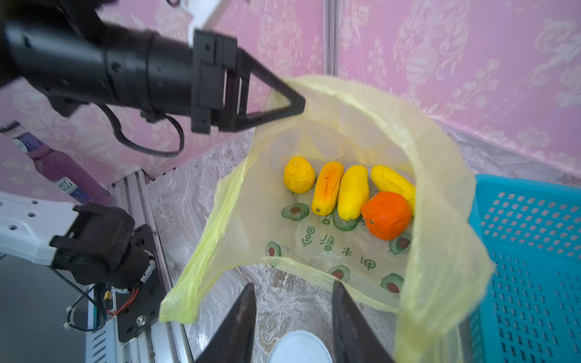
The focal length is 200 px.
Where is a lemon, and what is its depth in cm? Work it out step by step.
Location: (299, 174)
Endpoints: (287, 187), (310, 164)
Size in the image = sqrt((310 - 287)^2 + (187 - 164)^2) = 33 px
Real size: about 6.7 cm
Distance from the camera = focal length * real size / size in the image = 200 * 6.7 / 33 = 40.6 cm
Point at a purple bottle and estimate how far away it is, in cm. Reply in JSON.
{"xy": [60, 169], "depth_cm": 41.2}
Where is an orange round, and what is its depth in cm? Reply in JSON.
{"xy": [386, 215], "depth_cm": 32.8}
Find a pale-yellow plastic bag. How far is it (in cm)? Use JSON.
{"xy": [346, 251], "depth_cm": 35.3}
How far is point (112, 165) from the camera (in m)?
0.540
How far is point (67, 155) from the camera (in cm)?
42.8
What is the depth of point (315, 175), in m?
0.447
